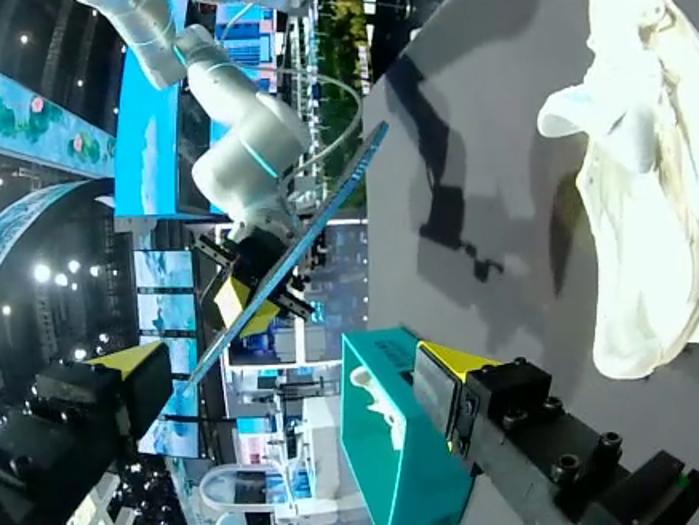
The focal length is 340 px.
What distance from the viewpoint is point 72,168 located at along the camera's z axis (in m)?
4.107

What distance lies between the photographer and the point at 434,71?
51.8 cm

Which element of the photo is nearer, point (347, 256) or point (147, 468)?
point (347, 256)

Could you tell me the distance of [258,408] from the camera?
667.2cm

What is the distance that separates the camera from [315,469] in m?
4.590

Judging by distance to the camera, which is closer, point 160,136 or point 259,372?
point 160,136

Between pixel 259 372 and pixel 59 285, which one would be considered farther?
pixel 259 372

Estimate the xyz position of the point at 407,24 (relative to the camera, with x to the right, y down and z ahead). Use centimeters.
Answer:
(47.3, -168.5, 198.5)

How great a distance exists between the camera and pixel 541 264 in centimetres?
34.3

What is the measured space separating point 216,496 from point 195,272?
4556 mm

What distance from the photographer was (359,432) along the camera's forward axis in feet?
2.536

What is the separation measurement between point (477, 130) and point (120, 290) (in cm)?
740.8

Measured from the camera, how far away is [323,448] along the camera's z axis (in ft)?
15.390

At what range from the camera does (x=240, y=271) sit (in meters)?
0.310

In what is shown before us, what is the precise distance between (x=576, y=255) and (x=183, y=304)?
7.145 metres

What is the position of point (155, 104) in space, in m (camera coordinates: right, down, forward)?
(-1.377, -1.119, 1.950)

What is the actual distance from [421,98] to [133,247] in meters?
7.108
